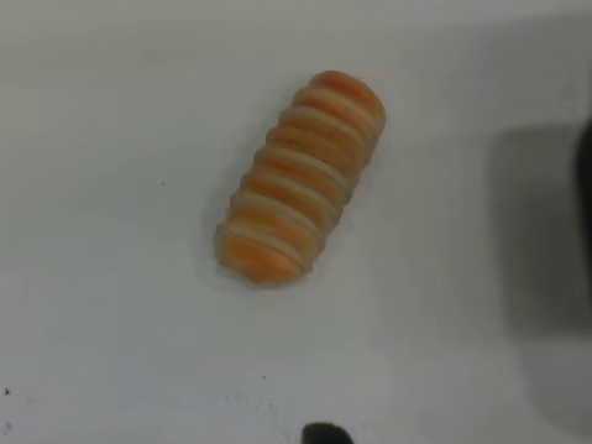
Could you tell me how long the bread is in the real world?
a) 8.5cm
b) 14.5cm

b

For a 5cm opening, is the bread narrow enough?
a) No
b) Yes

a

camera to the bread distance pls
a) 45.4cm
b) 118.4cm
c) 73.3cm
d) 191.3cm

a

